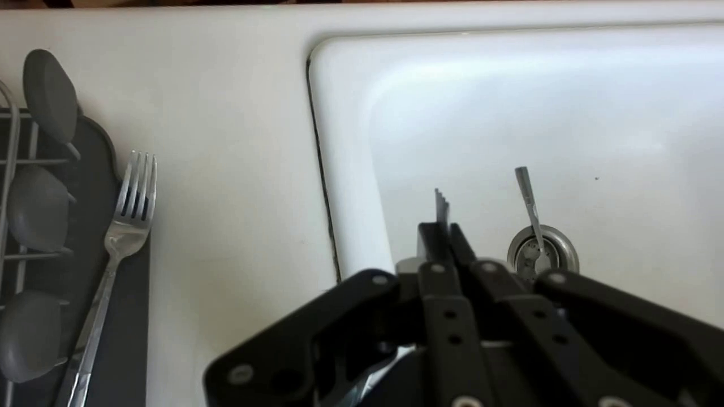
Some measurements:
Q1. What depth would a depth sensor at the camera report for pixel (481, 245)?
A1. Roughly 22.3 inches.

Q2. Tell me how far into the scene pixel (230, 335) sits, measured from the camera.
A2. About 12.1 inches.

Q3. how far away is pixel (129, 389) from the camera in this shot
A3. The depth is 10.8 inches.

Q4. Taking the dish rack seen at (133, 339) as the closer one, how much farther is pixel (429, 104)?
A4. Pixel (429, 104) is farther by 5.9 inches.

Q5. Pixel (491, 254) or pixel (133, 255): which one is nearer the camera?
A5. The nearer one is pixel (133, 255).

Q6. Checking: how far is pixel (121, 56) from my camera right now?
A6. Roughly 13.4 inches.

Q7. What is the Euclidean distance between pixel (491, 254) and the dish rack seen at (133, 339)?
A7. I'd say 17.2 inches.

